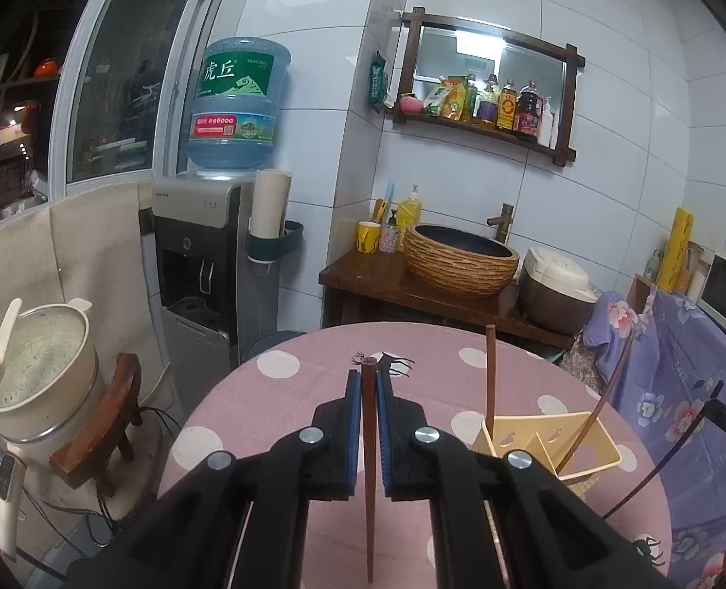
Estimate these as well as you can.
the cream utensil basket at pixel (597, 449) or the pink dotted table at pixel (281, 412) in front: the cream utensil basket
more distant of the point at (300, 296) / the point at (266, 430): the point at (300, 296)
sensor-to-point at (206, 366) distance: 841 millimeters
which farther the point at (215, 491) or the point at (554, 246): the point at (554, 246)
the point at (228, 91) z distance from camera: 560 millimeters
